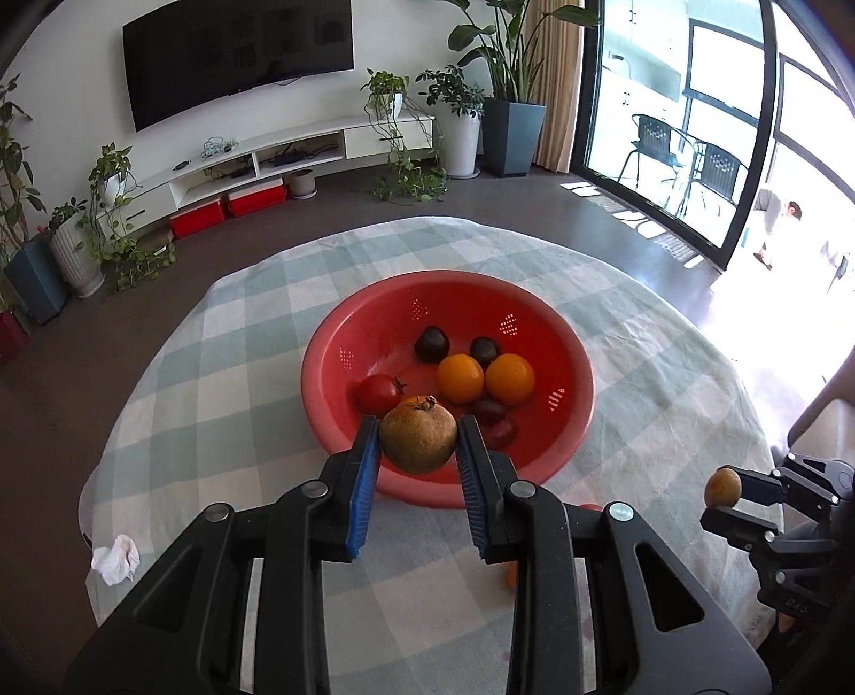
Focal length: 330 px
Measured across, the orange at pixel column 508, row 375 comes to 1.5 inches.
Width-wise, the brownish fruit at pixel column 420, row 433 comes in at 1.1 inches.
Of the two, the orange at pixel column 508, row 375 and the brownish fruit at pixel column 420, row 433, the farther is the orange.
In this image, the depth of the red tomato at pixel column 378, row 394 is roughly 9.5 inches.
